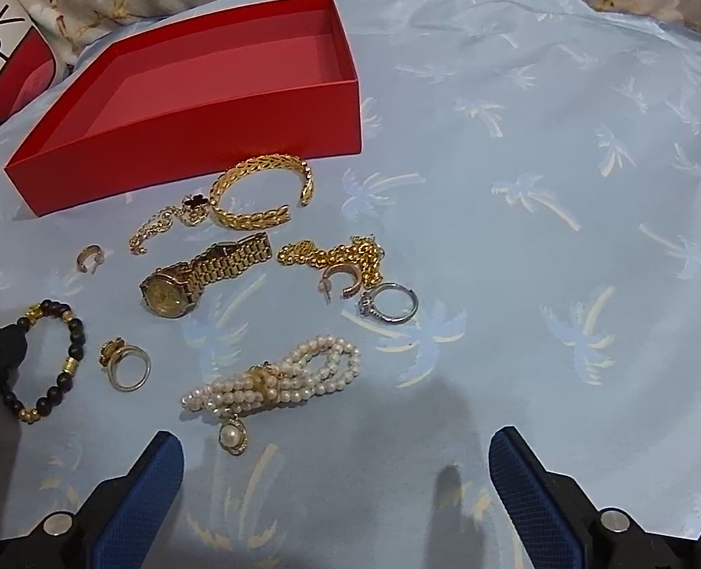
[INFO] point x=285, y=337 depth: 170 mm
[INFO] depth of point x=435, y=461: 135 mm
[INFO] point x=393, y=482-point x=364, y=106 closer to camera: Point x=393, y=482
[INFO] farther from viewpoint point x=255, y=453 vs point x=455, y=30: Point x=455, y=30
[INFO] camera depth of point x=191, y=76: 352 mm
